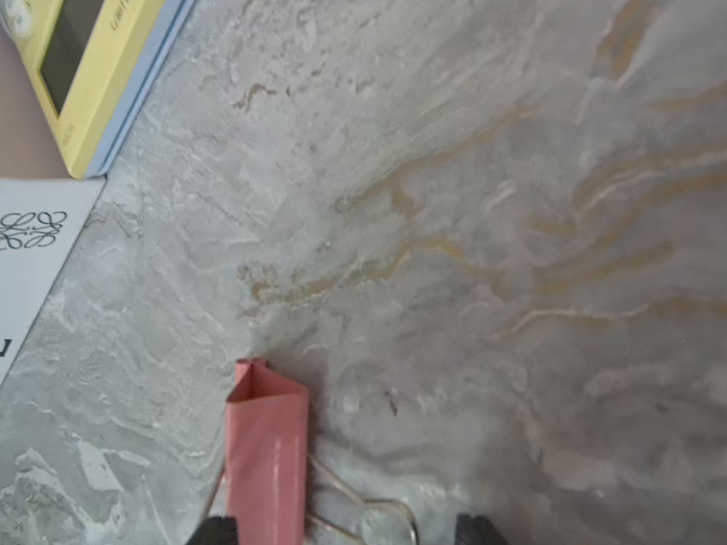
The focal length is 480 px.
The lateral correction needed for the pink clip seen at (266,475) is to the left.
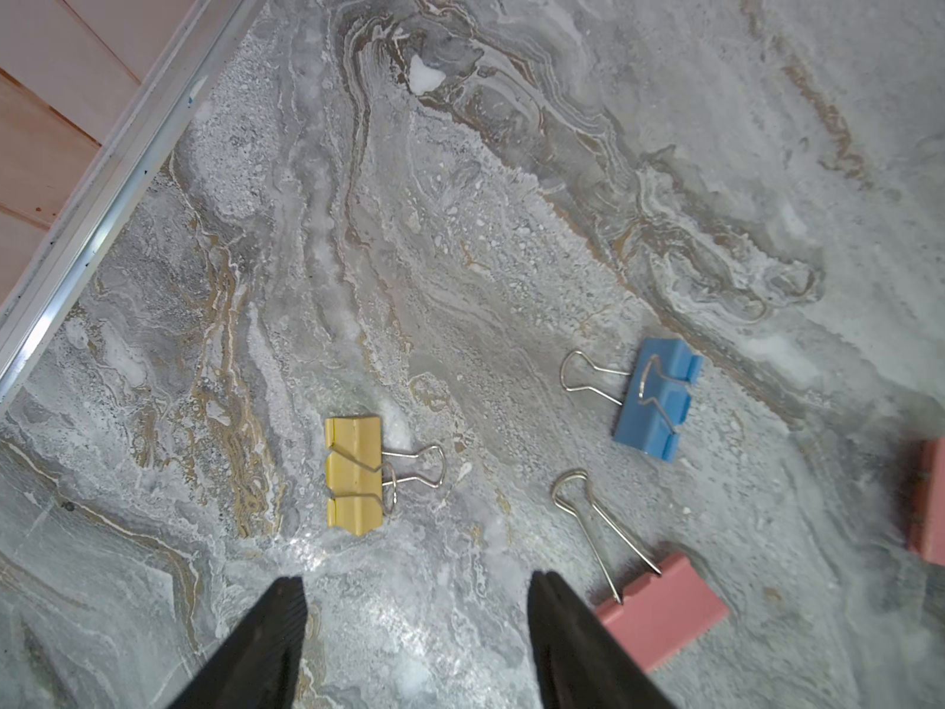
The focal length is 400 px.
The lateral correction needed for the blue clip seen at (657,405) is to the right.
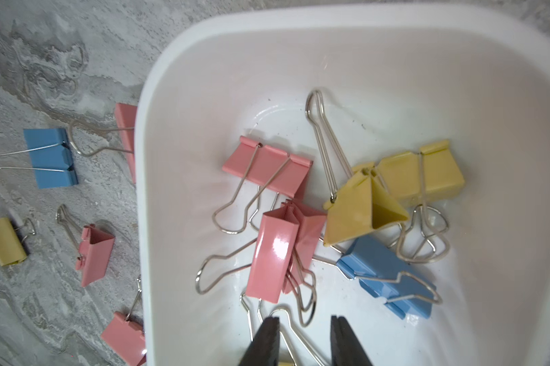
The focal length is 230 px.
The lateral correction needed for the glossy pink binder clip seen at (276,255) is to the left.
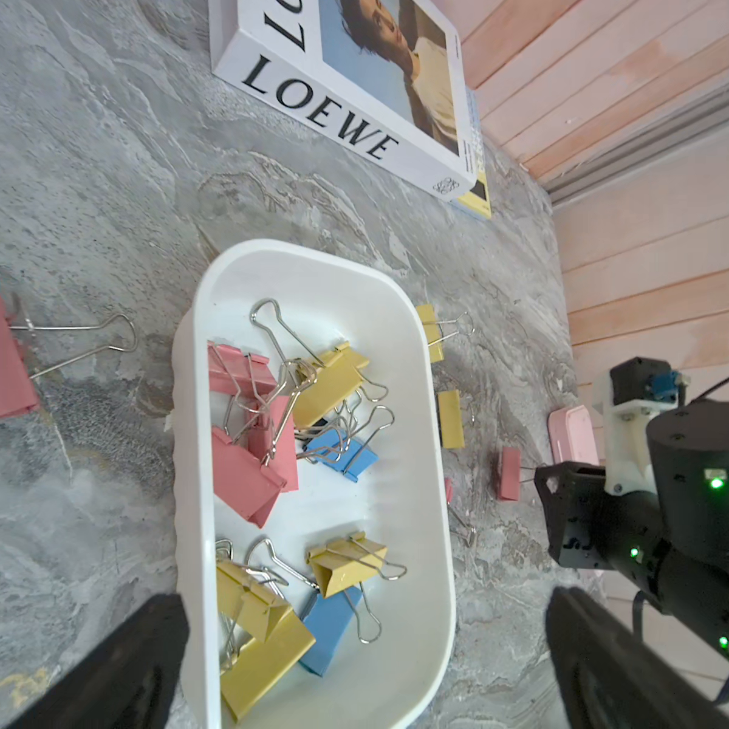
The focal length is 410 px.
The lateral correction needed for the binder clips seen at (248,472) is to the left.
